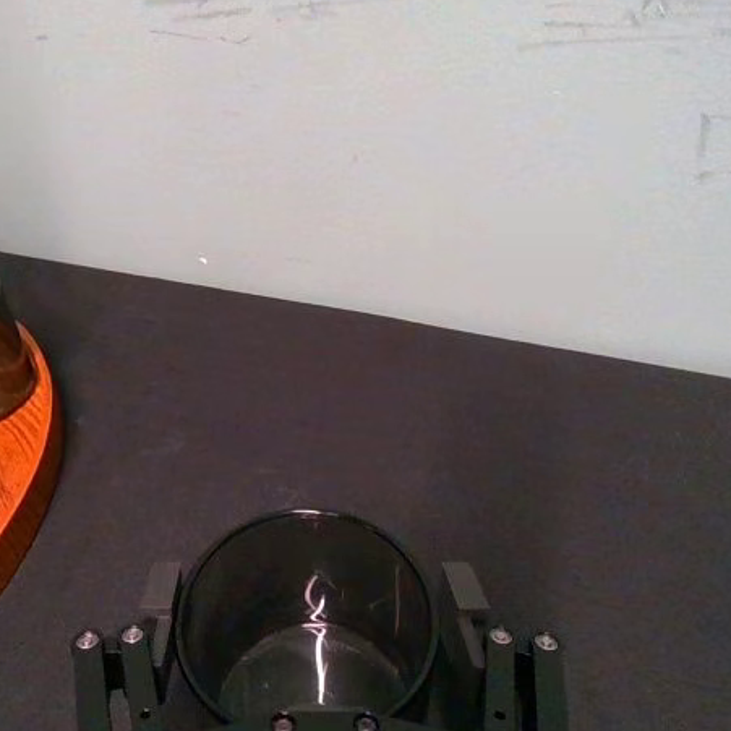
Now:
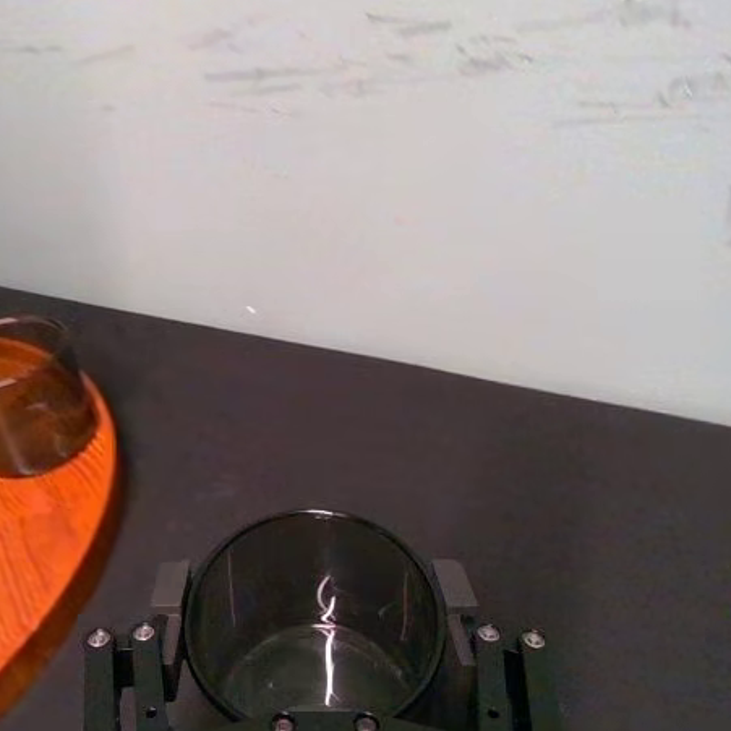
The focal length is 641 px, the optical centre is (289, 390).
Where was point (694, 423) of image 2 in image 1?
[660, 370]
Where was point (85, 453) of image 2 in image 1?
[22, 409]
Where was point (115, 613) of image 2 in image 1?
[50, 575]
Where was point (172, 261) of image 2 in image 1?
[119, 209]
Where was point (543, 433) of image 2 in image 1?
[506, 381]
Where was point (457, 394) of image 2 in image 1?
[418, 344]
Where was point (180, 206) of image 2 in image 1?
[125, 148]
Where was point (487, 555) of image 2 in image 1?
[446, 506]
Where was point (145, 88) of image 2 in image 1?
[81, 14]
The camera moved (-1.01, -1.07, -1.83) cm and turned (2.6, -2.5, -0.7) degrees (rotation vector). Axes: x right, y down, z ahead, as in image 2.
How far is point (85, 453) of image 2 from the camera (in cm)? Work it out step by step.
Match in image 1: (22, 409)
Lens distortion: small
With the camera's turn undone = (22, 409) rotated by (-2.6, 2.5, 0.7) degrees = (53, 435)
Shift in x = 53 - 85 = -32 px
Pixels from centre = 53 - 289 = -236 px
Depth = (focal length * move right - pixels from centre * move ahead) / shift = (641 * (-1.01) - (-236) * (-1.83)) / (-32) = (-647.41 - 431.88) / (-32) = -1079.29 / (-32) = 33.7 cm
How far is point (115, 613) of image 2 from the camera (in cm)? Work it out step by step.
Match in image 1: (50, 575)
Lens distortion: small
With the camera's turn undone = (50, 575) rotated by (-2.6, 2.5, 0.7) degrees = (76, 601)
Shift in x = 76 - 115 = -39 px
Pixels from centre = 76 - 289 = -213 px
Depth = (focal length * move right - pixels from centre * move ahead) / shift = (641 * (-1.01) - (-213) * (-1.83)) / (-39) = (-647.41 - 389.79) / (-39) = -1037.2 / (-39) = 26.6 cm
